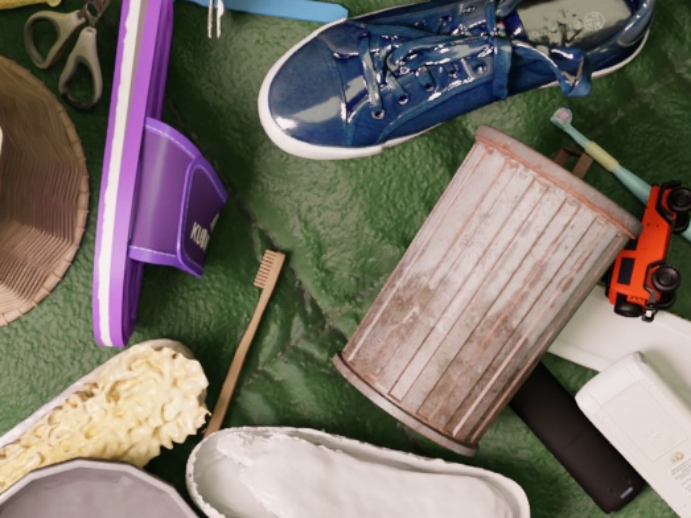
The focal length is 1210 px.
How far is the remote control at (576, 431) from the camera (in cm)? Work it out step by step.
Edges: (524, 381), (630, 502)
Real size across the view ≈ 12.0 cm
Size in the image = sqrt((630 - 524)^2 + (502 - 381)^2) = 161 px
Distance from the camera = focal length * real size / size in the image = 1210 * 12.0 / 161 = 90.2 cm
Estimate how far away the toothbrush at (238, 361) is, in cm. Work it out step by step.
Edges: (276, 250), (207, 435)
Real size across the view ≈ 15.0 cm
Size in the image = sqrt((276 - 207)^2 + (435 - 250)^2) = 197 px
Distance from the camera = focal length * real size / size in the image = 1210 * 15.0 / 197 = 92.1 cm
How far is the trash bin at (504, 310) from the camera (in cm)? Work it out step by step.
Edges: (563, 166), (387, 413)
Real size across the view ≈ 21.1 cm
Size in the image = sqrt((563 - 387)^2 + (413 - 166)^2) = 303 px
Distance from the camera = focal length * real size / size in the image = 1210 * 21.1 / 303 = 84.3 cm
